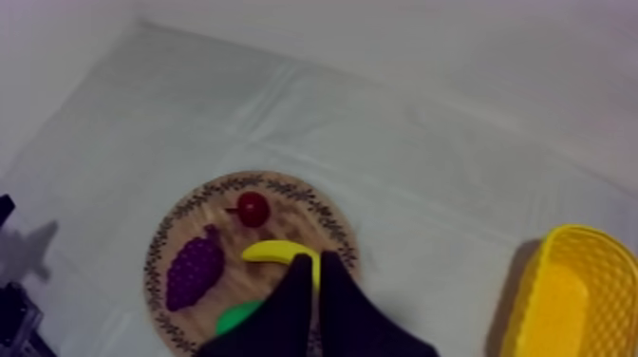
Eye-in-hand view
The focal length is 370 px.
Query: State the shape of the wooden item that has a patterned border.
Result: Round and flat
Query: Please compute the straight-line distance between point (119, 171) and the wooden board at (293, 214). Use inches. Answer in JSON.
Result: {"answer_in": 13.3}
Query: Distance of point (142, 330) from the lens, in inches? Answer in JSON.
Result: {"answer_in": 17.4}
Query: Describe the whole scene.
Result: A round wooden board with a decorative border rests on a pale surface, holding toy-like fruit including a purple bunch of grapes, a small red fruit, a yellow banana and a partly hidden green item. A yellow basket sits at the right edge. Dark gripper fingers reach in from the bottom, and part of another dark object shows at the left edge.
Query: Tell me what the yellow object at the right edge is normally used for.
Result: It is a basket, normally used for holding or carrying items.
